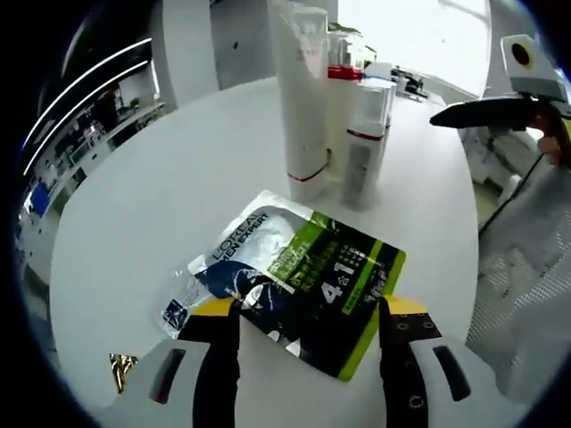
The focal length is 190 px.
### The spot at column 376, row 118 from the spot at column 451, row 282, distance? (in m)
0.158 m

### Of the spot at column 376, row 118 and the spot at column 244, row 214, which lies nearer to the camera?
the spot at column 376, row 118

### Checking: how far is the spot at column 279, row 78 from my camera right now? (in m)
0.104 m

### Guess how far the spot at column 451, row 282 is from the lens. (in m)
0.130 m

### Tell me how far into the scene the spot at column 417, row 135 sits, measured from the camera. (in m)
0.333 m

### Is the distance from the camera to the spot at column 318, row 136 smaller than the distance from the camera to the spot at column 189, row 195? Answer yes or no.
yes

